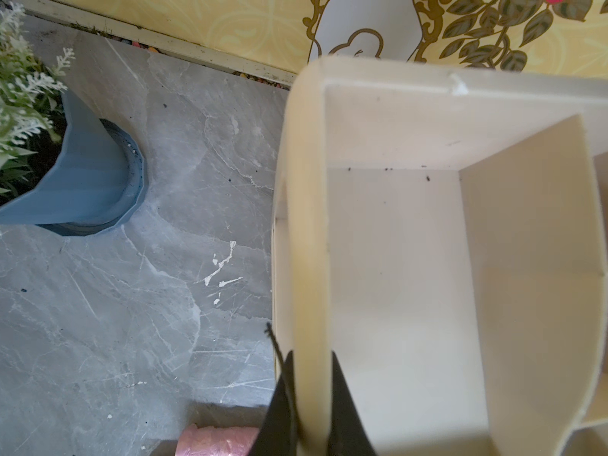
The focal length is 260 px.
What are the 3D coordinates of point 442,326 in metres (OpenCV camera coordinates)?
(0.090, 0.059, 0.165)

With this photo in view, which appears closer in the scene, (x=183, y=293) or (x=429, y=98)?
(x=429, y=98)

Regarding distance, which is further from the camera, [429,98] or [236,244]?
[236,244]

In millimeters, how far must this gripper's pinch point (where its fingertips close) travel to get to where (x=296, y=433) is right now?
29

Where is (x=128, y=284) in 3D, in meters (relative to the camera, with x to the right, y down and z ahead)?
(-0.209, 0.062, 0.308)

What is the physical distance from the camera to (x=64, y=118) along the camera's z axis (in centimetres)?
19.9

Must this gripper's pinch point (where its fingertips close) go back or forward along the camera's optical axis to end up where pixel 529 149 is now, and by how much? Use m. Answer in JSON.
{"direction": "forward", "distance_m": 0.022}

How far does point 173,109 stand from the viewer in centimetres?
33.5

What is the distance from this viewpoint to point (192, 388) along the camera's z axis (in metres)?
0.307

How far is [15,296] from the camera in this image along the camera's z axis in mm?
289

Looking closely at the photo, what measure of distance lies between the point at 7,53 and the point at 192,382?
1.046 ft

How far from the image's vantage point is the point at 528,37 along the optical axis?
26.9 cm

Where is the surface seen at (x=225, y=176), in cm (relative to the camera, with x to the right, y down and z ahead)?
(-10.4, -6.5, 33.8)

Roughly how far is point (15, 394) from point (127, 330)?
11.9 cm

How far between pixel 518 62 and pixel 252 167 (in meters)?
0.349

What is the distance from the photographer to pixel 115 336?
0.301 m

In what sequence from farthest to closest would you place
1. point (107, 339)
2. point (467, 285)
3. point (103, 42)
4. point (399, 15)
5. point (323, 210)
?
point (103, 42), point (107, 339), point (399, 15), point (467, 285), point (323, 210)

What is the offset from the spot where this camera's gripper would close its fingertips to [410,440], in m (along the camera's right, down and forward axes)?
(0.065, 0.075, 0.063)

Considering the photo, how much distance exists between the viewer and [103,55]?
327 mm

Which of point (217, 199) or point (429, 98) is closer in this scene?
point (429, 98)

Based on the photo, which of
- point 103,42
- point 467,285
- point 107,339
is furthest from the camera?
point 103,42

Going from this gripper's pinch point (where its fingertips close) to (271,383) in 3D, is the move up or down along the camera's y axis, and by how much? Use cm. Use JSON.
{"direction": "down", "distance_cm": 13.2}

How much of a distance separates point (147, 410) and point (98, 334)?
0.099 metres

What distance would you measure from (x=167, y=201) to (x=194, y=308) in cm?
12.9

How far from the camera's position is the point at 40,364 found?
11.31 inches

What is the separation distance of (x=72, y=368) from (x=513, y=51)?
0.605m

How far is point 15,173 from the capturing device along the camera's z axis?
178 millimetres
